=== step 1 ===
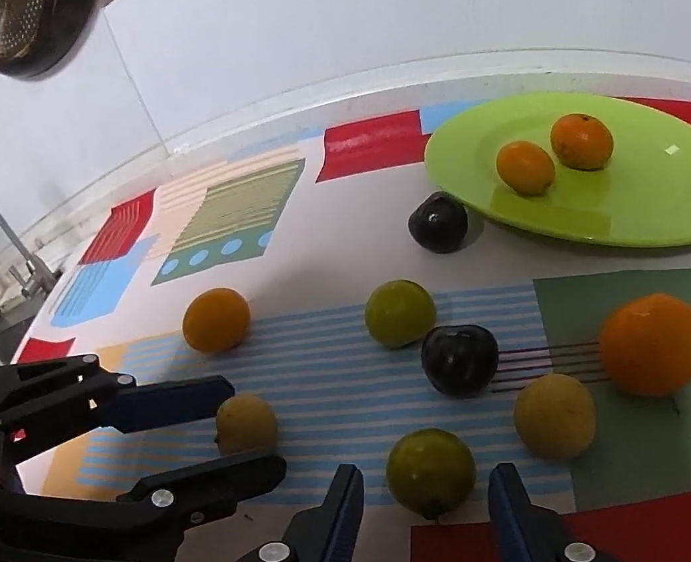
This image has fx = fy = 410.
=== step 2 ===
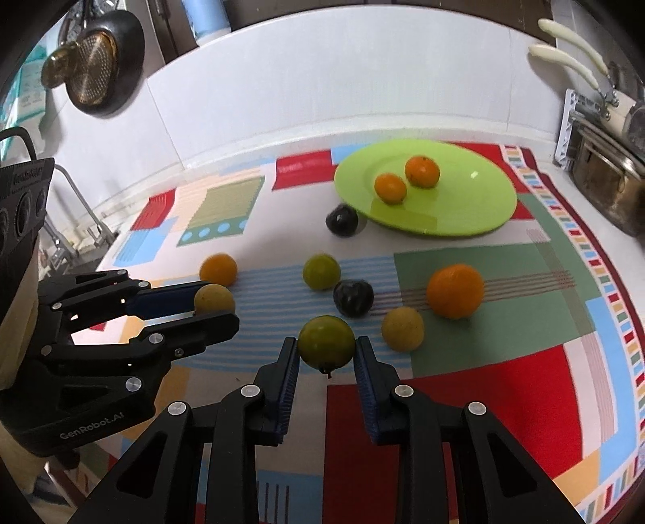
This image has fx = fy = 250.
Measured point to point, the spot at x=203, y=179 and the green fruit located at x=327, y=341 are 0.394 m apart.
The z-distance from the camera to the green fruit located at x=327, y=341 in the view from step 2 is 0.102 m.
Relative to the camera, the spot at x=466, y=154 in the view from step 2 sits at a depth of 0.275 m.
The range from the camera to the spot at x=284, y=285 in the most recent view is 0.206 m.
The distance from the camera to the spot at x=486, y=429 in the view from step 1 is 0.131 m.
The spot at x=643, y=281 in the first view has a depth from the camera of 0.155 m.
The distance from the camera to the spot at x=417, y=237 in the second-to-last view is 0.207 m.
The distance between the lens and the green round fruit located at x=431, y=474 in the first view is 0.105 m.
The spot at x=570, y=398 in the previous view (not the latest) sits 0.107 m from the camera.
